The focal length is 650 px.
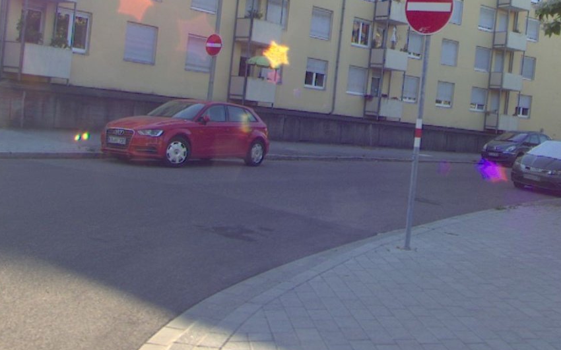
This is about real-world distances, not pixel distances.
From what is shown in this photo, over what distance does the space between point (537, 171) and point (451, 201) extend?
476cm

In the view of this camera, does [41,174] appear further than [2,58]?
No

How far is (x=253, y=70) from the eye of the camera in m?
33.5

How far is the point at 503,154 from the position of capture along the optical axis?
26.5 metres

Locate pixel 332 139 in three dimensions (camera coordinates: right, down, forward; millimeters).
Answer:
(2183, -1419, 26599)

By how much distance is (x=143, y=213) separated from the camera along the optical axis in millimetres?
8313

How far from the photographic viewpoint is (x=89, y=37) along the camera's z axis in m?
27.1

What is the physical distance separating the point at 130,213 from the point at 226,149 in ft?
22.3

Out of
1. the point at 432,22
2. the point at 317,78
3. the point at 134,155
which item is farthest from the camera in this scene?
the point at 317,78

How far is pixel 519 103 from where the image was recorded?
46.0 m

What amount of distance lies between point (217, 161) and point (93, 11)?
13056 mm

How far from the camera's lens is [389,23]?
38698 mm

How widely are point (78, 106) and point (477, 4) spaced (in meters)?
32.5

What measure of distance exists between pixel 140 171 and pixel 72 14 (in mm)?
16191

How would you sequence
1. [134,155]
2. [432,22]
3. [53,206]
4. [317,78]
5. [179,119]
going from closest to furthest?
[432,22]
[53,206]
[134,155]
[179,119]
[317,78]

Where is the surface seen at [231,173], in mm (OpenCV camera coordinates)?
(-992, -39, 13726)

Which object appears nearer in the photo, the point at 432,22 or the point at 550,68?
the point at 432,22

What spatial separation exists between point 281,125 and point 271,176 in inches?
425

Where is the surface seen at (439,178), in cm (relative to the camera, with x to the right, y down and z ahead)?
(432, 10, 1733)

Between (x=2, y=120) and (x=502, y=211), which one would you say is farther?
(x=2, y=120)

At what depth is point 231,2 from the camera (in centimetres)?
3192

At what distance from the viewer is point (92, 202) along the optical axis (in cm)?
867

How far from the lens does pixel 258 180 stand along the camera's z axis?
41.9 ft
